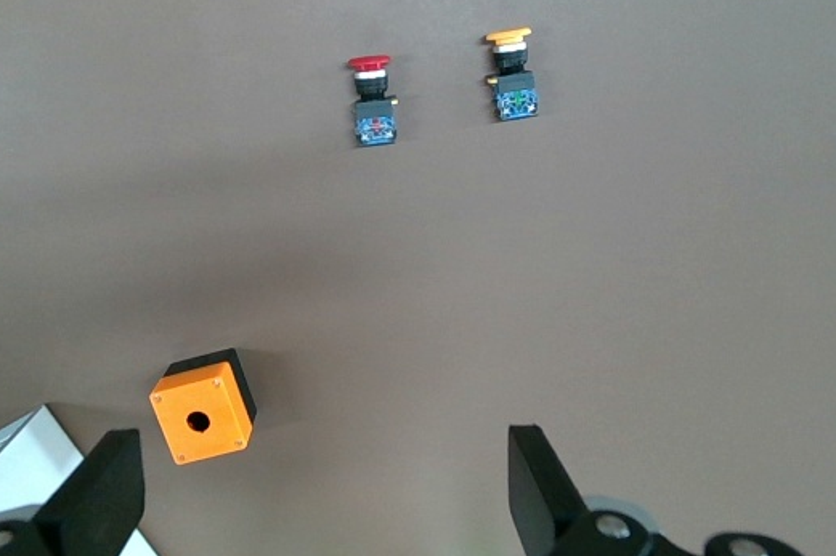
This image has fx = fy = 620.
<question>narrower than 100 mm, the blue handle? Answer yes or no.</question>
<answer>Blue handle not visible.</answer>
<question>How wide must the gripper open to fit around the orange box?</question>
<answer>~85 mm.</answer>
